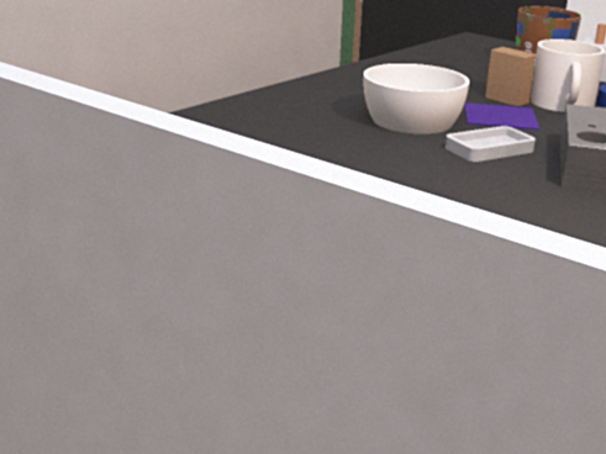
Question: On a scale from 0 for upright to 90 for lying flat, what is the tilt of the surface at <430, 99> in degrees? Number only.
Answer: 4

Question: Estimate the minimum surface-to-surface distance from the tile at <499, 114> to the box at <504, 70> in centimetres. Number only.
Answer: 0.8

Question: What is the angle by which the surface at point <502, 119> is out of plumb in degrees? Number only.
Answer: 90

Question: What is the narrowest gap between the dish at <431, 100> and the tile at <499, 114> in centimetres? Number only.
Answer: 1.4

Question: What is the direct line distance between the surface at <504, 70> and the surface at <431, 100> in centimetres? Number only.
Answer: 17.9

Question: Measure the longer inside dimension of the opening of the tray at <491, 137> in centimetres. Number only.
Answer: 7.4

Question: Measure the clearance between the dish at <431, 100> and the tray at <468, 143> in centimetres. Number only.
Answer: 3.2

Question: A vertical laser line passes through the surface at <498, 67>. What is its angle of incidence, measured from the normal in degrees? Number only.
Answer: 90

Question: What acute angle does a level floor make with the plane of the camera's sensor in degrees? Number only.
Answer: 66

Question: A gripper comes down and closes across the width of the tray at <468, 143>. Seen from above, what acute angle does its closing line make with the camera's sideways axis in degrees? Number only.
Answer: 60

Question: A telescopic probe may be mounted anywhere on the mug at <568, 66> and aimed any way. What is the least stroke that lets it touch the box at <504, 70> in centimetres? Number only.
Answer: 0.5

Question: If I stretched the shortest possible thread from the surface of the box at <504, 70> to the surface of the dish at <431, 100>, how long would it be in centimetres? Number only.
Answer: 8.9

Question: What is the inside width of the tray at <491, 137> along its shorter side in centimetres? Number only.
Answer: 3.9

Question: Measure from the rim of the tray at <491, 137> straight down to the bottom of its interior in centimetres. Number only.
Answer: 0.8

